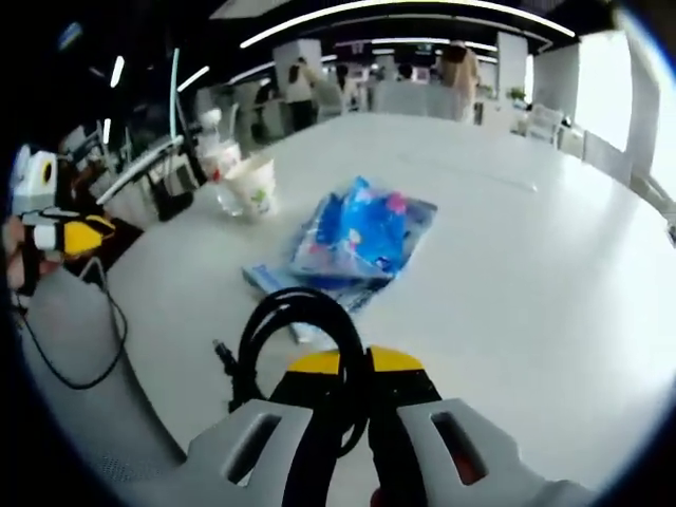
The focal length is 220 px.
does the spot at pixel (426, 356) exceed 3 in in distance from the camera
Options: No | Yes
Yes
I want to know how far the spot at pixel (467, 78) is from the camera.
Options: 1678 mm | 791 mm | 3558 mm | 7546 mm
1678 mm
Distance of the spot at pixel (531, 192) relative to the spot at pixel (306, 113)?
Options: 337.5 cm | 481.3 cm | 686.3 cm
337.5 cm
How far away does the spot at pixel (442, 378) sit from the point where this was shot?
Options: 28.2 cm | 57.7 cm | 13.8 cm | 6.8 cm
13.8 cm
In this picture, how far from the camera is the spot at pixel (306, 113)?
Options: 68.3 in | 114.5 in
114.5 in
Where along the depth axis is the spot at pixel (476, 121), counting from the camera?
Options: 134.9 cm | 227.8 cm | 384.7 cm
227.8 cm
